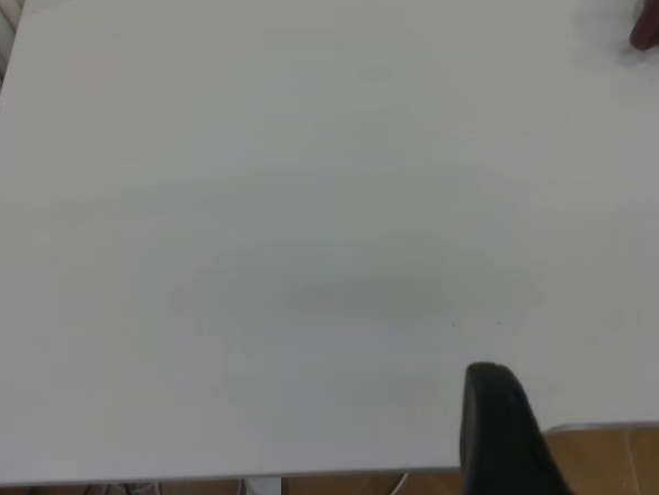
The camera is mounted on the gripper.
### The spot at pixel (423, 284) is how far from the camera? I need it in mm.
It's about 517 mm away.

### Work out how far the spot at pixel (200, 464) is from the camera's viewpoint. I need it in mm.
Close to 476 mm.

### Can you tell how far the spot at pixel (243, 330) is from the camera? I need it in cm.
The camera is 51.6 cm from the spot at pixel (243, 330).

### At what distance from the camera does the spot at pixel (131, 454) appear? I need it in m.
It's 0.484 m away.

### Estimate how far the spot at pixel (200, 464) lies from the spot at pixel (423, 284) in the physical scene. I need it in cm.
roughly 20.7 cm

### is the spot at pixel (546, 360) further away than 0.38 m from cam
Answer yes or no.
Yes

